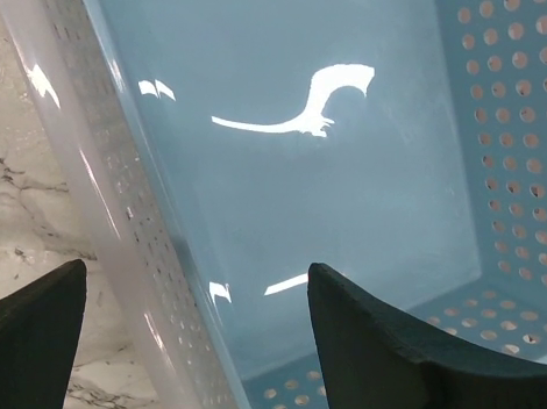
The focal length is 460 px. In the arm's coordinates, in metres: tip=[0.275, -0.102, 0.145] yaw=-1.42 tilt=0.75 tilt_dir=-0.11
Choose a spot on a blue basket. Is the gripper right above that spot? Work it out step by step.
Blue basket: pixel (356, 101)
Going straight down, the gripper lands at: (153, 212)
Error right in the picture ≈ 0.128 m
Error up in the picture ≈ 0.068 m
Picture right, in the arm's axes = (cos(yaw), sin(yaw)) = (cos(-1.42), sin(-1.42)) = (0.150, -0.989)
Picture up, in the arm's axes = (-sin(yaw), cos(yaw)) = (0.989, 0.150)
Move = error right * picture right + error up * picture up = 0.128 * (0.150, -0.989) + 0.068 * (0.989, 0.150) = (0.086, -0.116) m
Goal = tip + move = (0.275, -0.102) + (0.086, -0.116) = (0.361, -0.218) m
Distance to move = sqrt(0.086^2 + (-0.116)^2) = 0.144 m
Lined up (within 0.02 m)? 0.144 >= 0.02, so no
